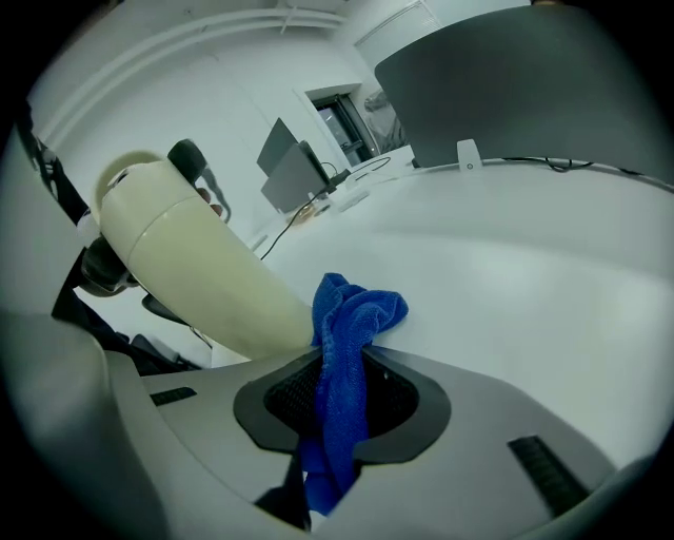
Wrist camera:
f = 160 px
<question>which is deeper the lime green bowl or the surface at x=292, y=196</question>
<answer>lime green bowl not found</answer>
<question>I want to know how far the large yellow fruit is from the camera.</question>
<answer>large yellow fruit not visible</answer>
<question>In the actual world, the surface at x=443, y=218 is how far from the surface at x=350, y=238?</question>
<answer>around 15.1 centimeters</answer>
